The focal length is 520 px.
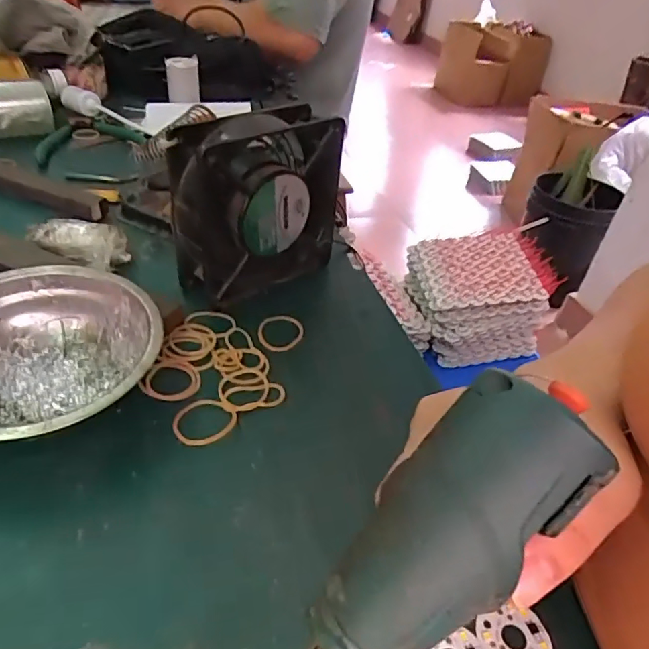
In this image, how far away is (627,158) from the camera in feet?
6.059

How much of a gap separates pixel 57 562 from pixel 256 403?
0.405ft

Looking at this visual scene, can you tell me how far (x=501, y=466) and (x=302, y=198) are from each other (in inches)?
11.07

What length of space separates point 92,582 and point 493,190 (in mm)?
2650

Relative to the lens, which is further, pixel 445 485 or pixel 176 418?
pixel 176 418

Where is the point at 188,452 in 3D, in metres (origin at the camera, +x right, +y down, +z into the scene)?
(-0.073, 0.068, 0.280)

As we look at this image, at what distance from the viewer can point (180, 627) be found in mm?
212

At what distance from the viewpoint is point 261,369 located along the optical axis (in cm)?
33.2

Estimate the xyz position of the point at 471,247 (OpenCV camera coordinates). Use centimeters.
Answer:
(31.6, -16.6, 112.5)

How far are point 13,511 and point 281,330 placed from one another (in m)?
0.187

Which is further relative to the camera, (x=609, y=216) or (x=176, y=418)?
(x=609, y=216)

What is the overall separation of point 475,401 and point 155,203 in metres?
0.390

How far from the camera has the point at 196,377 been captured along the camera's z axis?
1.056 ft

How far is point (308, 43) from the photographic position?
904 millimetres

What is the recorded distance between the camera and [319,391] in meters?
0.327

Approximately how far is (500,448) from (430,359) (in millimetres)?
978

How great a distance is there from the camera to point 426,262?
43.37 inches

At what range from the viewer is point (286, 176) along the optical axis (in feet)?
1.163

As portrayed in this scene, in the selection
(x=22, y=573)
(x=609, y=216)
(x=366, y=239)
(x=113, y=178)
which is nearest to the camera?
(x=22, y=573)

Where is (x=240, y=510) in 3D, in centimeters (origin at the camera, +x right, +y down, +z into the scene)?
(-4.1, 9.1, 25.7)

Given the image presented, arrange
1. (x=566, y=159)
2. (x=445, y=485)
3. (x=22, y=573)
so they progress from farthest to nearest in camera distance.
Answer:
(x=566, y=159)
(x=22, y=573)
(x=445, y=485)

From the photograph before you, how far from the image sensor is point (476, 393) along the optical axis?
0.145 m

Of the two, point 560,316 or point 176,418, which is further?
point 560,316
